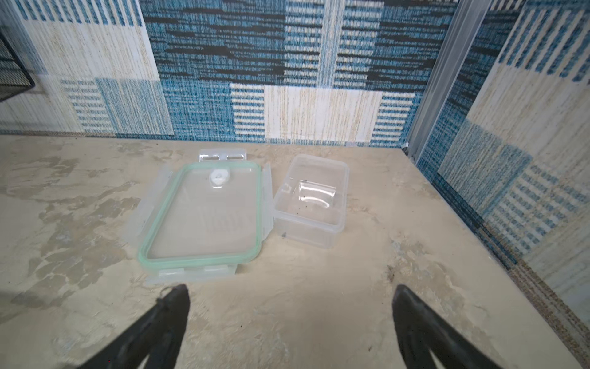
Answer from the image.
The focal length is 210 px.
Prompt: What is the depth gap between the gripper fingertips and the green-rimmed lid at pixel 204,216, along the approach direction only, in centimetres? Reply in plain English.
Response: The approach depth from the fingertips to the green-rimmed lid at pixel 204,216 is about 17.9 cm.

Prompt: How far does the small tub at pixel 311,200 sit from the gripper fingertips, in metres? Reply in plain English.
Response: Measured from the fingertips, the small tub at pixel 311,200 is 0.238 m away.

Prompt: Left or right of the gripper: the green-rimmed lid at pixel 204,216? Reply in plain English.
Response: The green-rimmed lid at pixel 204,216 is positioned to the gripper's left.

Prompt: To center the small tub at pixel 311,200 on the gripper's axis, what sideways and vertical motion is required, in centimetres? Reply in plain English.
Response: The in-plane displacement from the gripper axis to the small tub at pixel 311,200 amounts to 2.8 cm to the right and 8.3 cm down.

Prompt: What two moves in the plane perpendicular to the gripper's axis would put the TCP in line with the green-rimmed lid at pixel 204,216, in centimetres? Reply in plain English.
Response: The sideways and vertical offset from the gripper's axis to the green-rimmed lid at pixel 204,216 is 12.5 cm to the left and 8.3 cm down.

